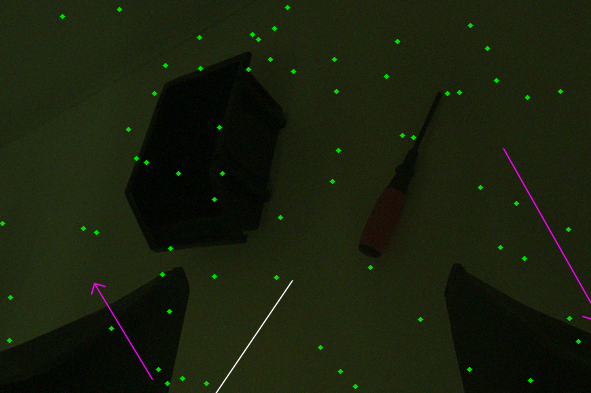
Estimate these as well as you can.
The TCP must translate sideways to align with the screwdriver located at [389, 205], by 5cm right.
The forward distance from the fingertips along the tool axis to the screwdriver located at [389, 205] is 15cm.
